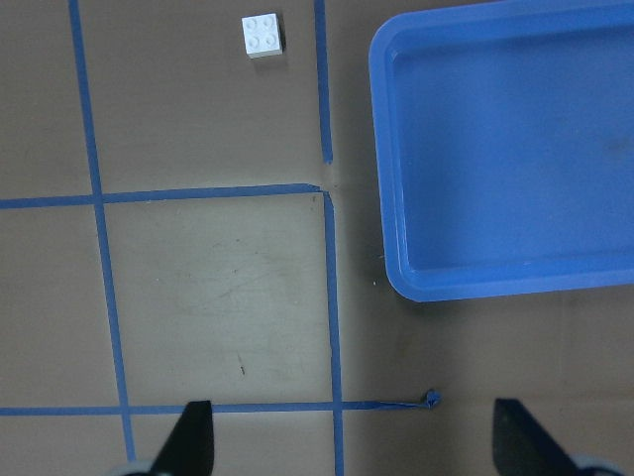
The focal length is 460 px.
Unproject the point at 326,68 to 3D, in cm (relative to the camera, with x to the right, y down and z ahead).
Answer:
(0.7, -16.7, 44.8)

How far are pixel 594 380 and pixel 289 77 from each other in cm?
44.8

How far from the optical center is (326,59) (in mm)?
447

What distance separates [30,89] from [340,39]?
0.32m

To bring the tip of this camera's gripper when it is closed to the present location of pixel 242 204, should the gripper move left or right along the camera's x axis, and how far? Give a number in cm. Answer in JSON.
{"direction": "left", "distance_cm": 9.2}

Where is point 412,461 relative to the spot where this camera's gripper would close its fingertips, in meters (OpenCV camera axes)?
(0.092, 0.191, 0.354)

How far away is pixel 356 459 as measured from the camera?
51.7 cm

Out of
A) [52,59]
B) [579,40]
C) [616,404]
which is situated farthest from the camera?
[616,404]

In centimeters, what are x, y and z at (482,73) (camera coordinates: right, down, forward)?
(15.7, -15.9, 44.0)

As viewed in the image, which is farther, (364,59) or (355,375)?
(355,375)

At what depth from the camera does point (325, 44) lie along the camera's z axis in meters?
0.45

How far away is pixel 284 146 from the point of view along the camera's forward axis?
18.22 inches

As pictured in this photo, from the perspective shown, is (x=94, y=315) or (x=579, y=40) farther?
(x=94, y=315)

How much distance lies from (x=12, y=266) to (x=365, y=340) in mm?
391

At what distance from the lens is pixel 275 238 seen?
1.571ft

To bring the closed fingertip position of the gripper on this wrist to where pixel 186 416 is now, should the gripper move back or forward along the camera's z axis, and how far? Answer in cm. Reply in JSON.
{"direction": "back", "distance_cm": 2.8}

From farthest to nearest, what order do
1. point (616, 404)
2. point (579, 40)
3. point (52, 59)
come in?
point (616, 404)
point (52, 59)
point (579, 40)

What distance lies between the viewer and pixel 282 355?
50.0cm

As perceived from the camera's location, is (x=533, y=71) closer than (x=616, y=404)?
Yes

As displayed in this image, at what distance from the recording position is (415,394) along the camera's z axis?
0.50 metres

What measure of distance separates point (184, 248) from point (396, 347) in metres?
0.25

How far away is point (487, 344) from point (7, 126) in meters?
0.55

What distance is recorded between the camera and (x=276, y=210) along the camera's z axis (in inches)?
18.66

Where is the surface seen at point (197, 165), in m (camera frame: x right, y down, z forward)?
(-0.125, -0.077, 0.470)

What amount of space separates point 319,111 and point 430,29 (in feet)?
0.41

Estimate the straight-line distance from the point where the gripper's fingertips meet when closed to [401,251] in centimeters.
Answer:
31.0

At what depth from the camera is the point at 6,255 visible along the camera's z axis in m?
0.50
